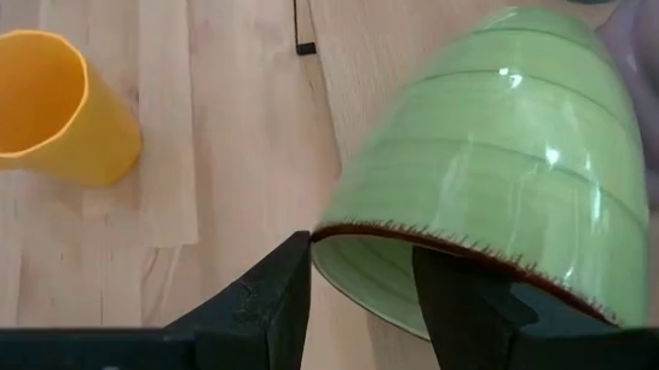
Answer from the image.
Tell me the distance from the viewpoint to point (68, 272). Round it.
Along the camera's viewing axis, point (68, 272) is 31 cm out.
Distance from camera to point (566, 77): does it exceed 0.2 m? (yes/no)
no
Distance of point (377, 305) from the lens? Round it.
The distance from the camera to point (377, 305) is 13 cm.
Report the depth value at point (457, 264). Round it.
Point (457, 264) appears at a camera distance of 8 cm.
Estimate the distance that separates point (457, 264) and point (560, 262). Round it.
A straight line from point (457, 264) to point (560, 262) would be 2 cm long.
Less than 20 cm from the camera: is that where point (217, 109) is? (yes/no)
no
